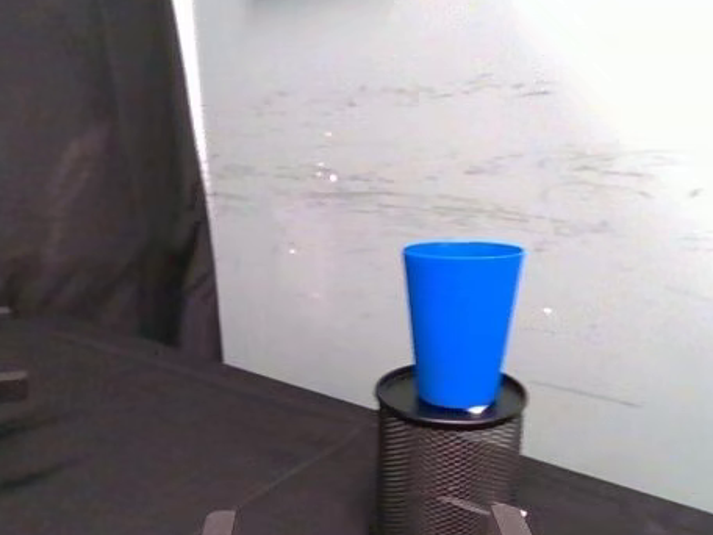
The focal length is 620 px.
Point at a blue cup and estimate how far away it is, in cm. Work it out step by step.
Pixel: (463, 282)
Edges: (412, 326), (508, 326)
Size in the image = 508 − 412 = 96 px
Physical size ≈ 4.9 cm
Distance from the camera = focal length × physical size / size in the image = 620 × 4.9 / 96 = 31.6 cm
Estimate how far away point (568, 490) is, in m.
0.42
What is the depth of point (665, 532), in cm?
37.4
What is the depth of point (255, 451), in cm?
48.8
